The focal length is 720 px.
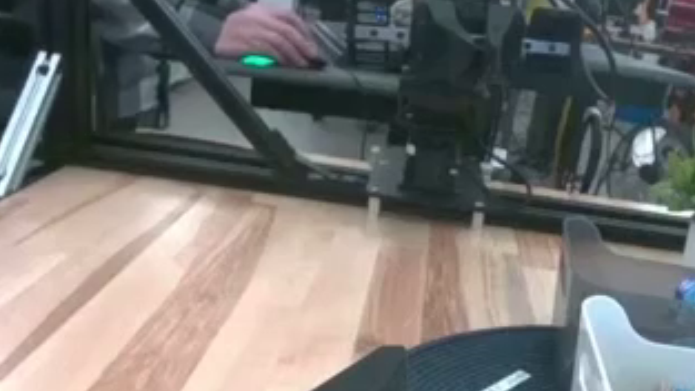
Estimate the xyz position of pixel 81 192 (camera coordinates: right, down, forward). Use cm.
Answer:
(-23.5, -0.1, 71.7)

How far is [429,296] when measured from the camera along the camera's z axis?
0.570m

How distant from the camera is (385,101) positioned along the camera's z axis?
1131mm

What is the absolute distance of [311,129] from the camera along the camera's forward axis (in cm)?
111.1

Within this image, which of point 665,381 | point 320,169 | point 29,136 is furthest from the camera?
point 320,169

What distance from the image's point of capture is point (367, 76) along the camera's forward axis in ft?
3.727

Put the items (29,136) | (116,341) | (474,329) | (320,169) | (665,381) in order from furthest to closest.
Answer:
1. (320,169)
2. (29,136)
3. (474,329)
4. (116,341)
5. (665,381)

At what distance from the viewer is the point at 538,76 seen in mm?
591

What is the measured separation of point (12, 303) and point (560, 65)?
17.06 inches

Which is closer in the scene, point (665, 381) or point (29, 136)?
point (665, 381)

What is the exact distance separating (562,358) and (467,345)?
6.7 centimetres

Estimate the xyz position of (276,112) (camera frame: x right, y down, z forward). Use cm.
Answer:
(-10.0, -12.3, 114.5)

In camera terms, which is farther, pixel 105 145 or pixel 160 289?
pixel 105 145

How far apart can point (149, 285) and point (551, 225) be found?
16.11 inches

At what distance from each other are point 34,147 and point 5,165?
3.5 centimetres

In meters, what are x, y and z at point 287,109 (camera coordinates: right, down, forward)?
(-0.083, -0.127, 1.140)

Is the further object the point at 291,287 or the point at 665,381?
the point at 291,287

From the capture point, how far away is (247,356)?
0.461 meters

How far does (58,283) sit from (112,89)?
326mm

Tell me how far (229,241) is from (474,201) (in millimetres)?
257

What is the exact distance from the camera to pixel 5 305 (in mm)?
501

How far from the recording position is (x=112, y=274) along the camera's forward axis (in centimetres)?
55.7

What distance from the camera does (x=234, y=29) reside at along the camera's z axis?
1125 mm
